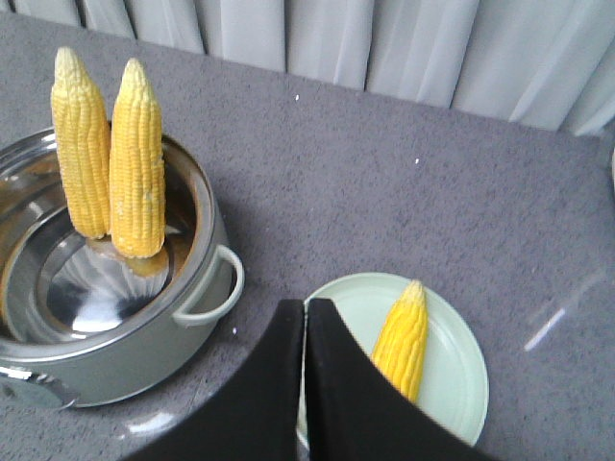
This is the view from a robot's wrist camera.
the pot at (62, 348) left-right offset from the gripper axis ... Left: 0.170 m.
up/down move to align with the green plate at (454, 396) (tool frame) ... Down: 0.241 m.
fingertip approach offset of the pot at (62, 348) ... 0.186 m.
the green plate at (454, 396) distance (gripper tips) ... 0.371 m.
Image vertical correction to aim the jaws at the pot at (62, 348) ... Down.
